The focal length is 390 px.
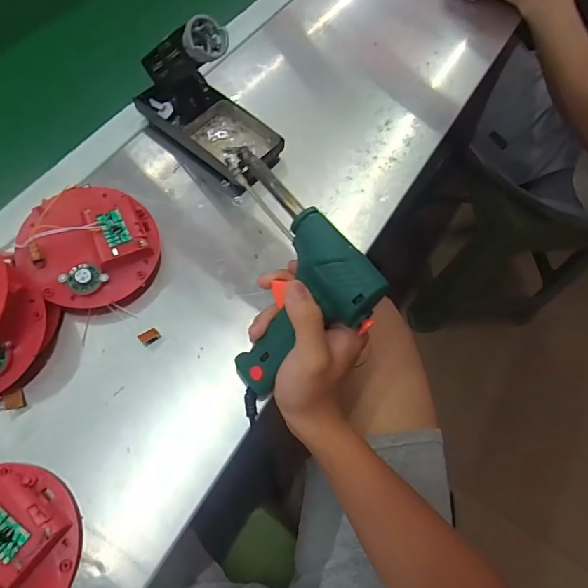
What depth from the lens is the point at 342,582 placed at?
0.410 metres

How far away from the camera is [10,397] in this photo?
32.8 cm

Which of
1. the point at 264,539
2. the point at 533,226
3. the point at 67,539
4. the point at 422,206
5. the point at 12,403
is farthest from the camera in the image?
the point at 422,206

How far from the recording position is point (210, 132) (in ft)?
1.476

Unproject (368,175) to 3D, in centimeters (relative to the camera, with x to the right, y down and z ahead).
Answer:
(8.7, -14.0, 46.2)

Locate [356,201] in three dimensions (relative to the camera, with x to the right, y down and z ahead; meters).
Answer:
(0.071, -0.104, 0.443)

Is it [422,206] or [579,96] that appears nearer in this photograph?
[579,96]

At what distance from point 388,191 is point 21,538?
45.2cm

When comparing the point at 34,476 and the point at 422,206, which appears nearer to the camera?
the point at 34,476

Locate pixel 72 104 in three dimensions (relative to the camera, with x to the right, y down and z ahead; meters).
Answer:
(-0.287, -0.246, 0.506)

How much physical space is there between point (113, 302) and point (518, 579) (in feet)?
4.228

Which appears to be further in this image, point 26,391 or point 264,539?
point 264,539

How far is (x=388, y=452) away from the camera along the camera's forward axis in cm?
44.5

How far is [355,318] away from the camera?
11.35 inches

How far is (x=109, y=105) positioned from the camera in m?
0.512

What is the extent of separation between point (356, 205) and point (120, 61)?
1.227ft

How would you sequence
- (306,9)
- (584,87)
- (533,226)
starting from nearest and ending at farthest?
(584,87)
(533,226)
(306,9)

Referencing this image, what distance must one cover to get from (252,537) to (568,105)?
0.759m

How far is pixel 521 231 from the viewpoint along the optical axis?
2.871 feet

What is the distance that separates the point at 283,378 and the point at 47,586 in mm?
222

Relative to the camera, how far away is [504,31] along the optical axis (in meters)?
0.593

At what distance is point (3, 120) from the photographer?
1.595ft

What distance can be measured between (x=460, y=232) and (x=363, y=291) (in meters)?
1.102
